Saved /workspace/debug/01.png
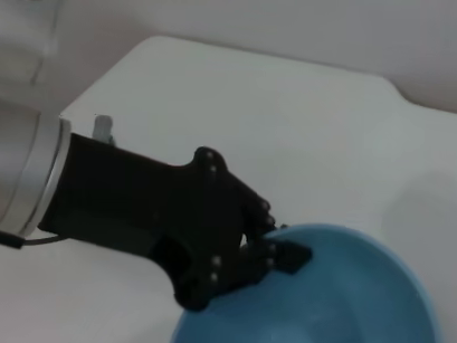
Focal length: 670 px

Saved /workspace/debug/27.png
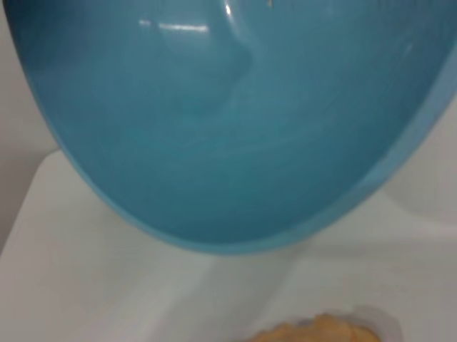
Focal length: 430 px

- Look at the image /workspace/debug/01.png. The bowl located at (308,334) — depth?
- 16.7 in
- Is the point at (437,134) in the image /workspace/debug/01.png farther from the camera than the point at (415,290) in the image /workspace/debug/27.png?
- Yes
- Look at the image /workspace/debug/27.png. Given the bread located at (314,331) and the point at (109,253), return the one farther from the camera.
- The point at (109,253)
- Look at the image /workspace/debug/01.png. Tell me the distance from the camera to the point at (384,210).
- 19.1 in
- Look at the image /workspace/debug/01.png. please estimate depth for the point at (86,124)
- 31.0 in
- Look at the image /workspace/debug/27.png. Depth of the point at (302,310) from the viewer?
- 10.1 in
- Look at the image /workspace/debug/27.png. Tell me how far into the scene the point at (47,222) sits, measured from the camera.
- 22.1 in
